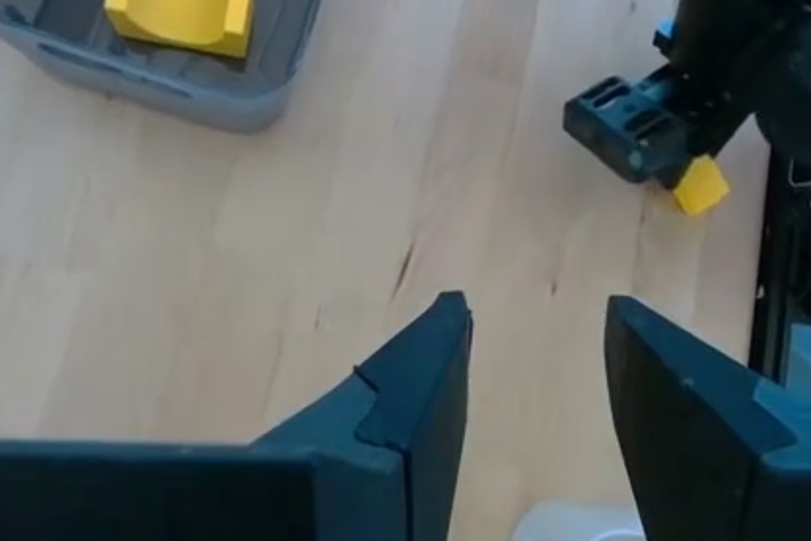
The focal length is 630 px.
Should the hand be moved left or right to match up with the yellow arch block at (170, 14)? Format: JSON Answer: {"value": "left"}
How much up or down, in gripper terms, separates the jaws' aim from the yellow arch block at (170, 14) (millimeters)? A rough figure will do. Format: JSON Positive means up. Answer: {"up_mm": 44}
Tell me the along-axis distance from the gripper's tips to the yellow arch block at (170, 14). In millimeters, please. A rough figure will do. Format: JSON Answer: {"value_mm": 235}
